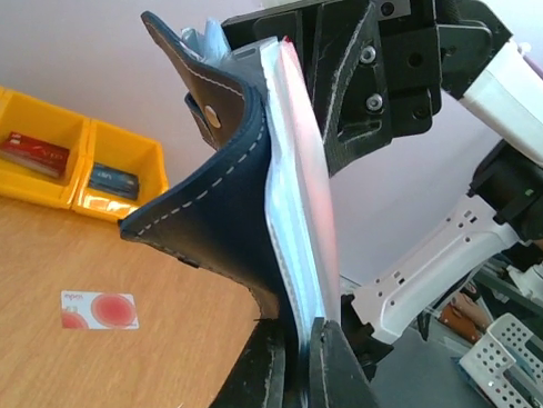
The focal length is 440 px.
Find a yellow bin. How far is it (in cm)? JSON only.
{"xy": [121, 149], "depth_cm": 73.5}
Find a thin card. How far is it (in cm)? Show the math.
Pixel: (91, 310)
Edge pixels: (61, 309), (136, 313)
Apparent size = √((136 − 61)² + (313 − 309)²) = 75 px
Actual size ≈ 8.3 cm
Distance = focal length × actual size / apparent size = 440 × 8.3 / 75 = 48.7 cm
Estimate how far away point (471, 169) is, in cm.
77.8
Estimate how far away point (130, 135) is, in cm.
72.5
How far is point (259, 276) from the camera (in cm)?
9.1
